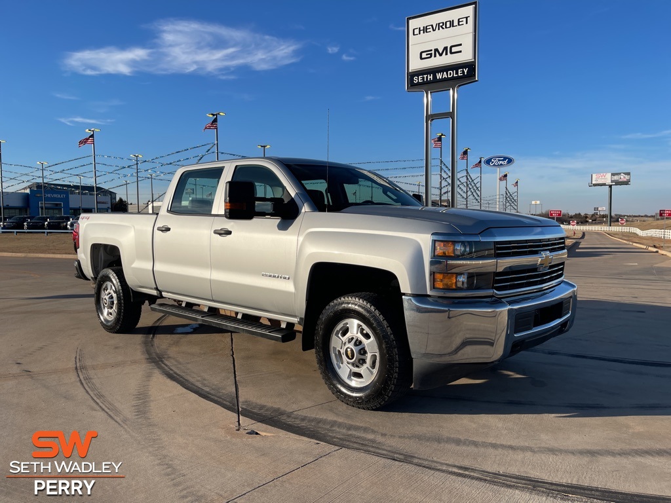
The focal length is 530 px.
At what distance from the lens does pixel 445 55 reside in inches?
492

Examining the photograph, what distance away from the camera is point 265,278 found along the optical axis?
4719mm

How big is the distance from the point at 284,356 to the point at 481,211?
261cm

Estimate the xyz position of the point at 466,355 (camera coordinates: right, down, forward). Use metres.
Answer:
(0.90, 0.72, 3.66)

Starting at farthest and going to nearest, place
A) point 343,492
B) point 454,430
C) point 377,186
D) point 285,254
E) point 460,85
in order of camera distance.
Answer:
1. point 460,85
2. point 377,186
3. point 285,254
4. point 454,430
5. point 343,492

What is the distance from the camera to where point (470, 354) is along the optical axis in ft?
12.0

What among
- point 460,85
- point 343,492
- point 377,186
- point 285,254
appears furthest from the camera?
point 460,85

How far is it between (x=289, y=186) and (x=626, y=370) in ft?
12.0

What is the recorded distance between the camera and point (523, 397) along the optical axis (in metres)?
4.41

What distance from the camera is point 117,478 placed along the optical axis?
304cm

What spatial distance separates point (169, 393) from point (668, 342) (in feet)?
18.3

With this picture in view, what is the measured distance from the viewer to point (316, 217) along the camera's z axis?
173 inches

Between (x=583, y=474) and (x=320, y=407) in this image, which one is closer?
(x=583, y=474)

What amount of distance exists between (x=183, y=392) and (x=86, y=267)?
347 cm

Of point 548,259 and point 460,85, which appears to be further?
point 460,85

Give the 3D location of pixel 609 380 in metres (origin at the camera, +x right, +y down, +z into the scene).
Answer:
(2.48, 1.17, 4.80)

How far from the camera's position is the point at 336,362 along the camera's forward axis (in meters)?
4.23

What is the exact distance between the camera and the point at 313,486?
295cm

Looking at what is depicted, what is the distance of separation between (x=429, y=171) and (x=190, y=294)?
8679mm

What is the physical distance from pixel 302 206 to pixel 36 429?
258cm

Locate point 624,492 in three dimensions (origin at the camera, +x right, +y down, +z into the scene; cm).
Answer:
(157, 131, 288)

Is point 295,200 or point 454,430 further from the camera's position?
point 295,200

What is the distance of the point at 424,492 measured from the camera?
2.87m
